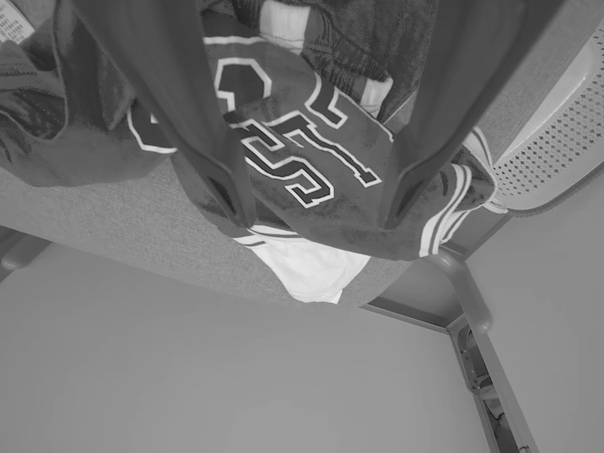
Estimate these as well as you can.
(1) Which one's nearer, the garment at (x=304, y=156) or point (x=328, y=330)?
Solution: The garment at (x=304, y=156)
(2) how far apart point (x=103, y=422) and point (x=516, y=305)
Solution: 64.9 cm
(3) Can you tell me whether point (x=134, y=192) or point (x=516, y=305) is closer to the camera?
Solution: Point (x=134, y=192)
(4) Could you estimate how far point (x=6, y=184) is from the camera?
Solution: 27.4 cm
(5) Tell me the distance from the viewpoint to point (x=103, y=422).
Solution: 42.3 cm
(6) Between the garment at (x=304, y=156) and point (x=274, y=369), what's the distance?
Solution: 50.0 cm
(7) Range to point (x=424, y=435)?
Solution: 55.5 cm
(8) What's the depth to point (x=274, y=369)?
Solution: 56.0 cm
